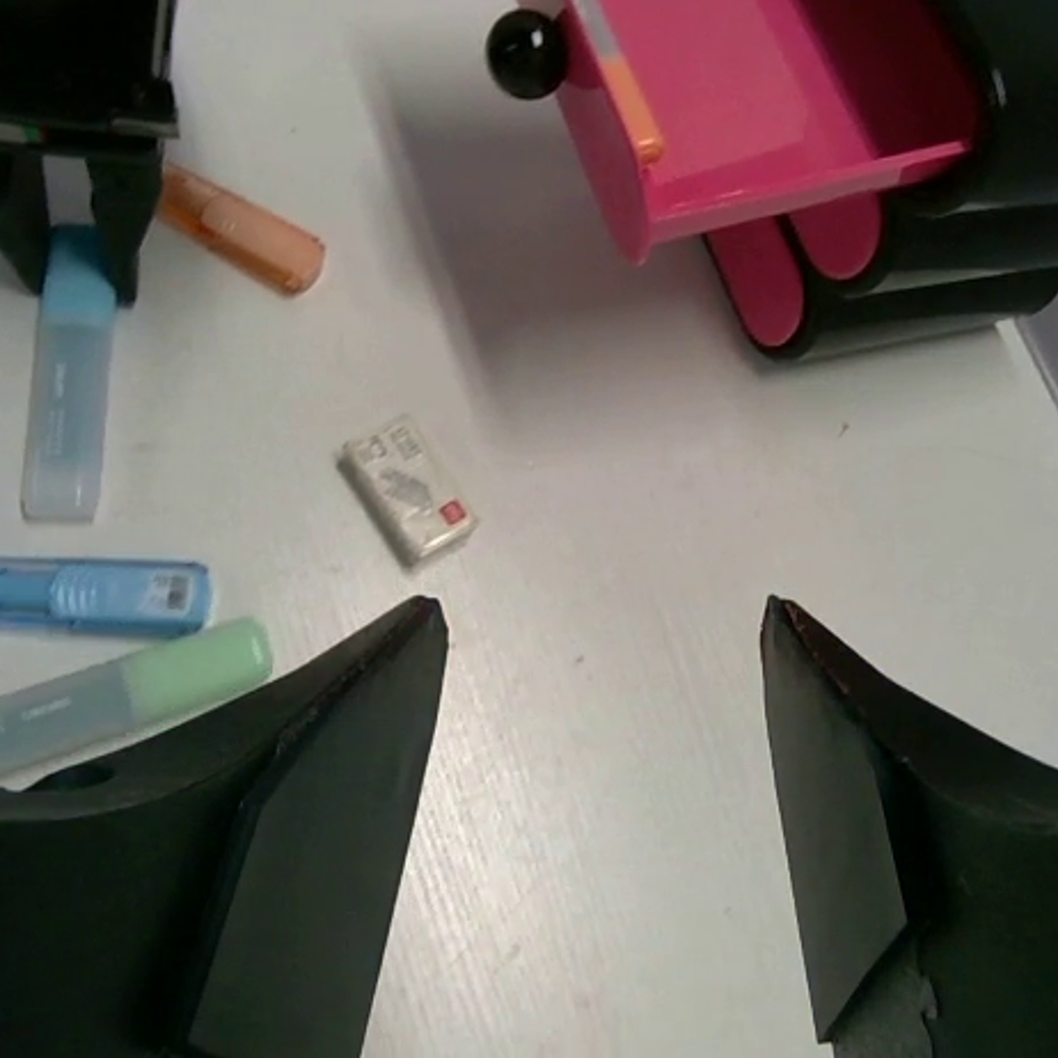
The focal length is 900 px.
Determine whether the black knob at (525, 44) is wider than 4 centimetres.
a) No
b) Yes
a)
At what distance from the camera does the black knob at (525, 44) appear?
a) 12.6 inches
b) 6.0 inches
a)
